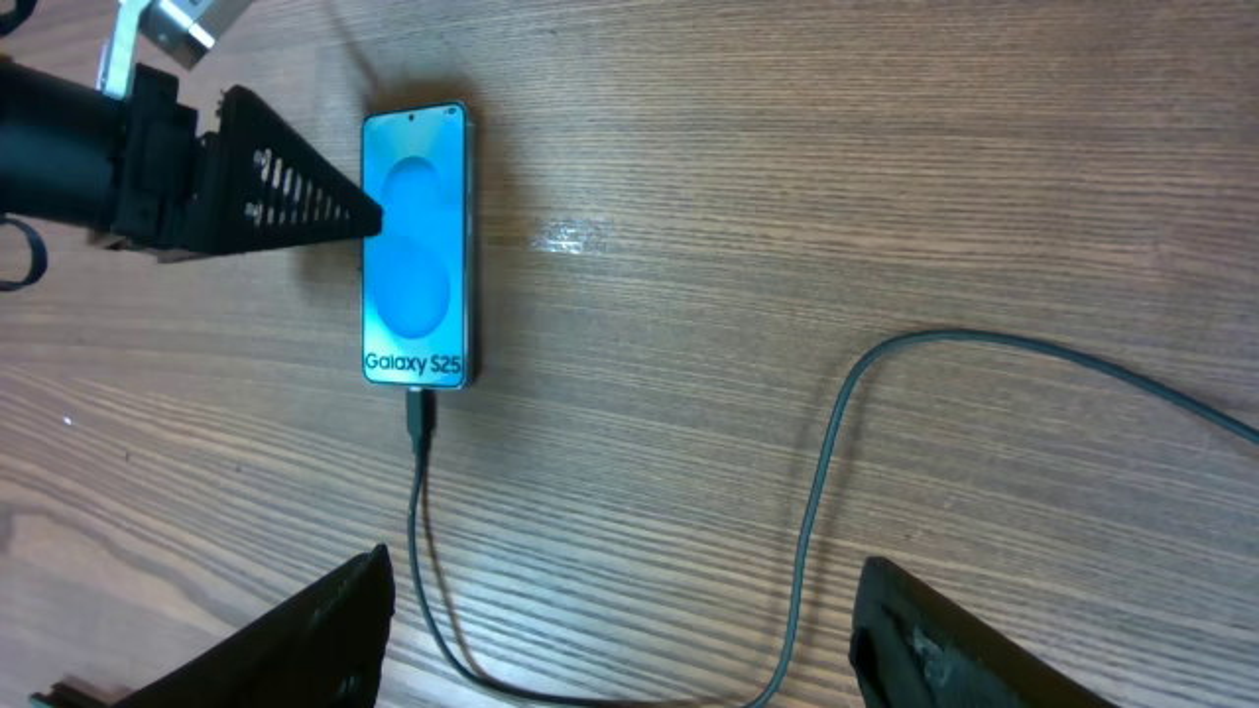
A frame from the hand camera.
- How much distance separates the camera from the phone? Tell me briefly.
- About 12.9 inches from the camera.
